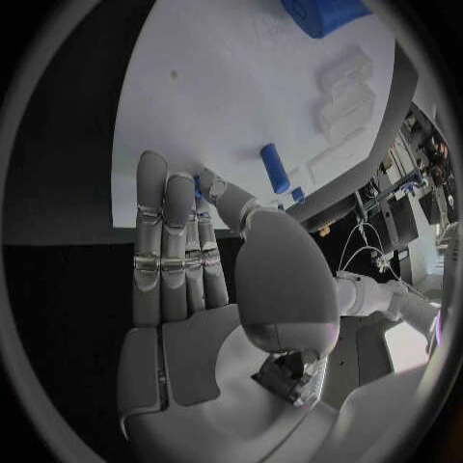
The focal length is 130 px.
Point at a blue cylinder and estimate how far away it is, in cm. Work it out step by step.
Location: (275, 171)
Edges: (267, 146), (283, 192)
Span in pixels = √((283 - 267)² + (192 - 146)²) = 49 px
True span ≈ 3.8 cm
Distance = focal length × true span / span in pixels = 130 × 3.8 / 49 = 10.1 cm
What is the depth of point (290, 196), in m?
0.271
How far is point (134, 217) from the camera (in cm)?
16.0
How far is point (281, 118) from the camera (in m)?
0.088
